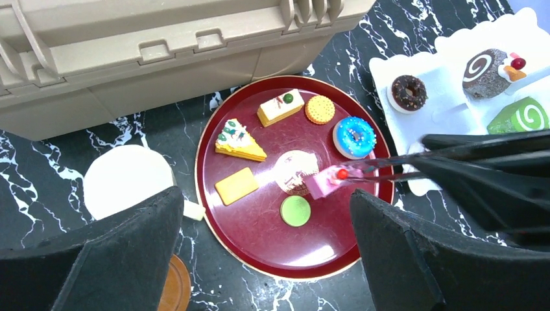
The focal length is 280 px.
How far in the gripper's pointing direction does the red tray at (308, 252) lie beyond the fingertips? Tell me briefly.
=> About 73 mm, forward only.
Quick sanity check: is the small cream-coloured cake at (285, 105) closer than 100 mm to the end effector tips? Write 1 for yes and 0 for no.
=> 0
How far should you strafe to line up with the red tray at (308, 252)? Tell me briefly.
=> Probably 58 mm to the right.
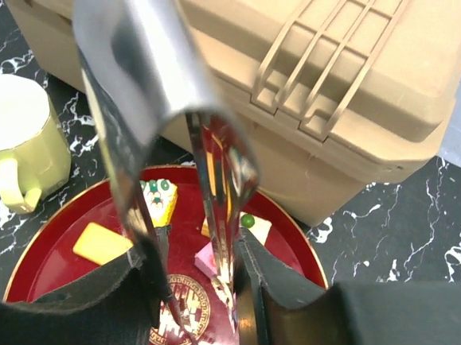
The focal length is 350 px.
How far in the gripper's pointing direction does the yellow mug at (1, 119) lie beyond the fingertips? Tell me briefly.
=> About 152 mm, forward only.
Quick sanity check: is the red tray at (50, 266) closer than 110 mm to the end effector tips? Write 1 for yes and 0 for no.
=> 0
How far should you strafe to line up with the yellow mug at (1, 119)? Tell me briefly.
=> Probably 170 mm to the left.
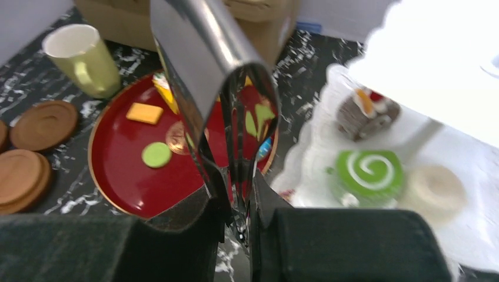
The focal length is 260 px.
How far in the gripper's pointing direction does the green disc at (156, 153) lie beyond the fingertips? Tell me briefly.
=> About 171 mm, forward only.
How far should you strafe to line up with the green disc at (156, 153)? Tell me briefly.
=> Probably 140 mm to the left.
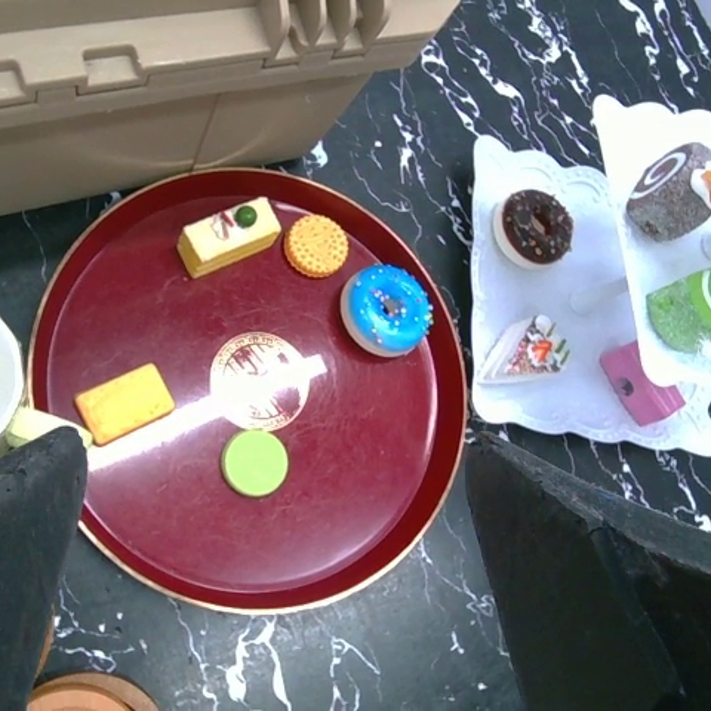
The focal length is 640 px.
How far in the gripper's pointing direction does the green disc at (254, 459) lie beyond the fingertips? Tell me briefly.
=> About 140 mm, forward only.
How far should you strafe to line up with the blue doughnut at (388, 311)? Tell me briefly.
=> Probably 78 mm to the right.
